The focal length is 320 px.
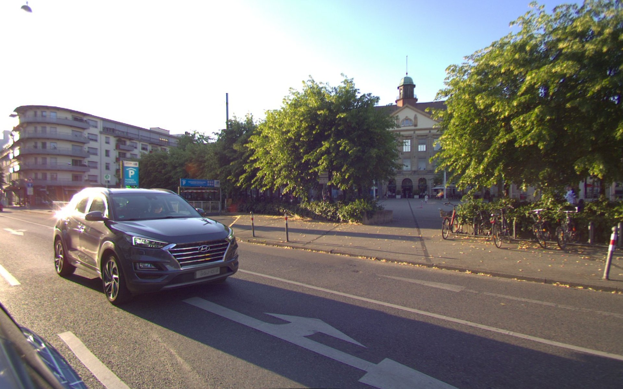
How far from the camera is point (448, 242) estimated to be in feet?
32.7

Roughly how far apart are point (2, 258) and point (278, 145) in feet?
43.1

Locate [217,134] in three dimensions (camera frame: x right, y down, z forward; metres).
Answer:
(-7.96, -5.14, 28.81)

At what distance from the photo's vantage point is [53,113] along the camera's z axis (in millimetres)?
60920

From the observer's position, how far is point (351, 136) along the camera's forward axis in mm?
16209

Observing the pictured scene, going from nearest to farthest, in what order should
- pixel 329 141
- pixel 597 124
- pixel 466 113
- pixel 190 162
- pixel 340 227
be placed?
pixel 597 124 → pixel 466 113 → pixel 340 227 → pixel 329 141 → pixel 190 162

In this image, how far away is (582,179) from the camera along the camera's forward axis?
9.34 metres

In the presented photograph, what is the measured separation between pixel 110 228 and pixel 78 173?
7340 centimetres

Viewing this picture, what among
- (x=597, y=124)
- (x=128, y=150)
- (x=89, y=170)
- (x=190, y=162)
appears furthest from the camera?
(x=128, y=150)

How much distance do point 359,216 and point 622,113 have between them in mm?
9664

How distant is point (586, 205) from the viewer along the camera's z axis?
996cm

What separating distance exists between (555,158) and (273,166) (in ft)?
49.3

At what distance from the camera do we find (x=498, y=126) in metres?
10.6

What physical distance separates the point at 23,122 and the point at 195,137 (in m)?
30.1

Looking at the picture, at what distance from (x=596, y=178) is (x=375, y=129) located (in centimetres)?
866

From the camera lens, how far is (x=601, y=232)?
903 cm

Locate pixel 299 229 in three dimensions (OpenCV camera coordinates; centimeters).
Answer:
(-33, 160, 1485)

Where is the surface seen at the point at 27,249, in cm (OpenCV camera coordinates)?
(-846, 165, 982)

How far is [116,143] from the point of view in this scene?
73086mm

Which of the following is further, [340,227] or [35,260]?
[340,227]

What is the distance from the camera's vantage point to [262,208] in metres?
24.7

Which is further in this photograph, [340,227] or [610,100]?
[340,227]

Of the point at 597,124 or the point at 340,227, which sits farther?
the point at 340,227
